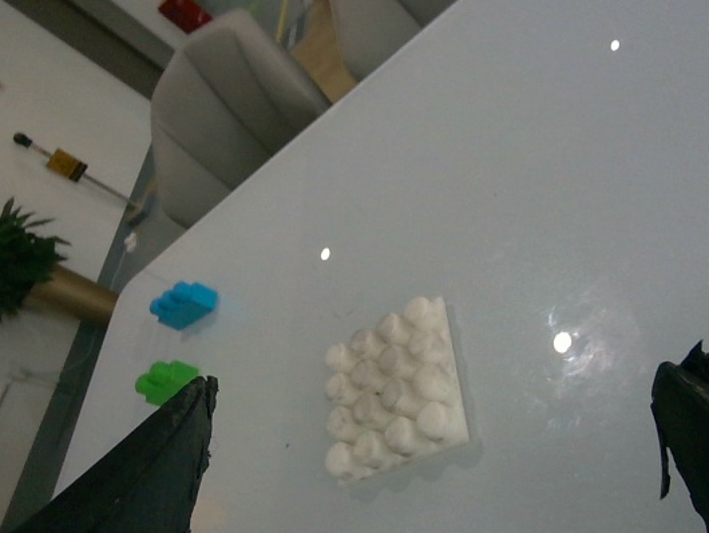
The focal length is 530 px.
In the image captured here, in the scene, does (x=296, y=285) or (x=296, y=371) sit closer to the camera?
(x=296, y=371)

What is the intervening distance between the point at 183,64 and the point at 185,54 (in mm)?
20

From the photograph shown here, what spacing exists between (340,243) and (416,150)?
0.456ft

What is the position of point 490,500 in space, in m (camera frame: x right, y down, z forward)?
(0.091, 0.157, 0.355)

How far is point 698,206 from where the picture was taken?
34.4 centimetres

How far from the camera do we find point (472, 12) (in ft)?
2.153

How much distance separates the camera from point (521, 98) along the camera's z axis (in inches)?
20.55

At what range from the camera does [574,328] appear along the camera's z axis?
1.204 feet

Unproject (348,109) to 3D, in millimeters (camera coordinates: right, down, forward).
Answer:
(-9, -229, 772)

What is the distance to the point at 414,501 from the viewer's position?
39.7cm

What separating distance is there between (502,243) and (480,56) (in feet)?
0.883

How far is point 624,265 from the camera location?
1.187 ft

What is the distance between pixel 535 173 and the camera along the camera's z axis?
0.460m

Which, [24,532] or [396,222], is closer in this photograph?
[24,532]

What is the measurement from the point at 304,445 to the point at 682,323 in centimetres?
34.2

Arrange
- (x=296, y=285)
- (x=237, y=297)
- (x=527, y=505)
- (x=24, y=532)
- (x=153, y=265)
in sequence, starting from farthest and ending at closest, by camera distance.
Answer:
(x=153, y=265)
(x=237, y=297)
(x=296, y=285)
(x=527, y=505)
(x=24, y=532)

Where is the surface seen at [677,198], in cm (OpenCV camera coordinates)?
(22.1, -4.6, 35.7)

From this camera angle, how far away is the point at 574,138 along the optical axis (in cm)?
44.8

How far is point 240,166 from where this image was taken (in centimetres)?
113.4

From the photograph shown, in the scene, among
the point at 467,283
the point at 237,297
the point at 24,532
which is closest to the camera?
the point at 24,532

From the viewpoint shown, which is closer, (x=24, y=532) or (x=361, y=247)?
(x=24, y=532)

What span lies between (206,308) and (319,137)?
0.990 feet

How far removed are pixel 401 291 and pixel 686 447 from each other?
1.393 ft
